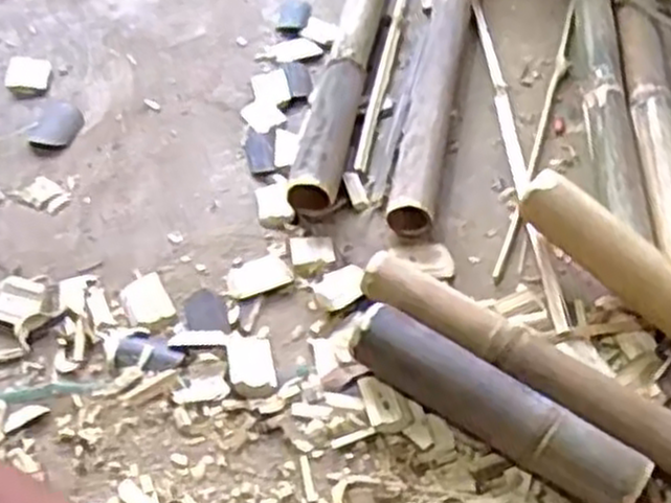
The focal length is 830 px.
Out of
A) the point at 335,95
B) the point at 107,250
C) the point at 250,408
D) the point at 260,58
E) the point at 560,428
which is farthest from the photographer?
the point at 260,58

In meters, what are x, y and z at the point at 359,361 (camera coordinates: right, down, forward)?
(0.022, 0.097, 0.732)

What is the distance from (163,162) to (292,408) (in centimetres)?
34.2

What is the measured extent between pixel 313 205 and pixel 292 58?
0.278 meters

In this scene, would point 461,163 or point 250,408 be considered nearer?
point 250,408

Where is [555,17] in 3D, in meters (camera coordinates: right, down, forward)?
(0.302, -0.321, 1.134)

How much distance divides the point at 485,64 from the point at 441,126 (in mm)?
160

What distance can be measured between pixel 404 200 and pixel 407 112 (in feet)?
0.591

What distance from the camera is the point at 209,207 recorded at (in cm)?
87.5

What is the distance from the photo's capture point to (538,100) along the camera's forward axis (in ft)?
3.322

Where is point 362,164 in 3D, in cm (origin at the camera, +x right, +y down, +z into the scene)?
(3.1, -9.6, 92.2)

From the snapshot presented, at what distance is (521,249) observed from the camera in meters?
0.848

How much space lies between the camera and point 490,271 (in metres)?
0.840

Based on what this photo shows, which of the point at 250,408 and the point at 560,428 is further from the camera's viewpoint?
the point at 250,408

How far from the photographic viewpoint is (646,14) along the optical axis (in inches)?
42.20

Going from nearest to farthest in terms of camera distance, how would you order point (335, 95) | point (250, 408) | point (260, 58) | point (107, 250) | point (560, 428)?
1. point (560, 428)
2. point (250, 408)
3. point (107, 250)
4. point (335, 95)
5. point (260, 58)

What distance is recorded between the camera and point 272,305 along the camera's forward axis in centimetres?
79.5

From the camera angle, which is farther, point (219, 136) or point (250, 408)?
point (219, 136)

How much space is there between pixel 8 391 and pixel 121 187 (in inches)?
10.04

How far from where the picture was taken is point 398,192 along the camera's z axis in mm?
831

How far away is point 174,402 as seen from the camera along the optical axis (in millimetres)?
721

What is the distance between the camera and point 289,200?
2.803 feet

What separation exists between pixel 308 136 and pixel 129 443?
1.220 feet
